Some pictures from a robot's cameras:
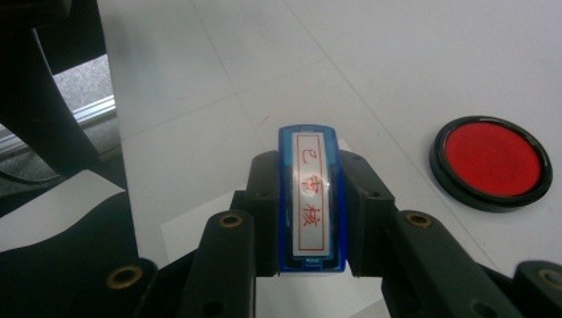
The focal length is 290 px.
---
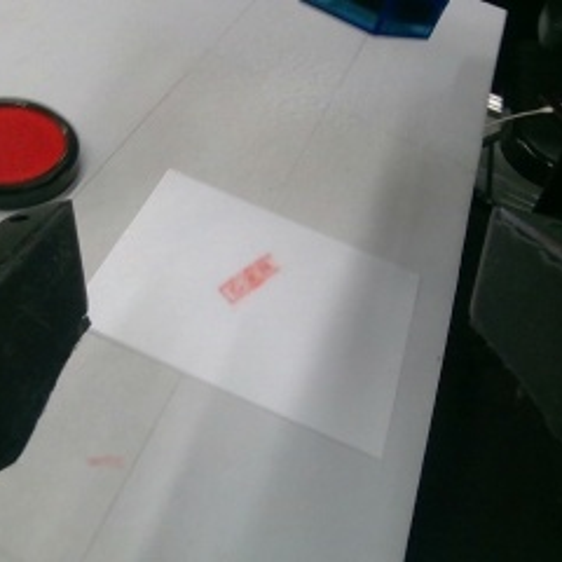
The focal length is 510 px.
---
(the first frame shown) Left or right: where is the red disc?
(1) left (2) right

(2) right

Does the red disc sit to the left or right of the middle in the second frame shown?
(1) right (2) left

(2) left

